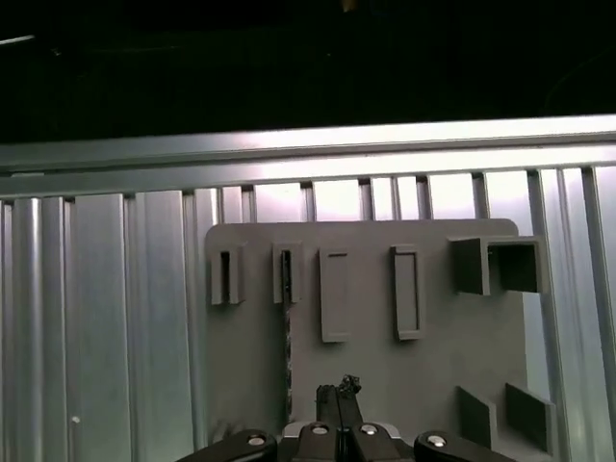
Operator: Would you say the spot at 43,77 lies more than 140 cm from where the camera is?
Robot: No
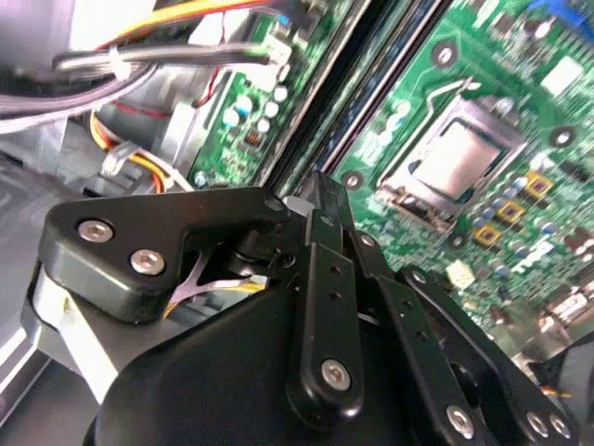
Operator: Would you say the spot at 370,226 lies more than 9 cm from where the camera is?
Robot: Yes
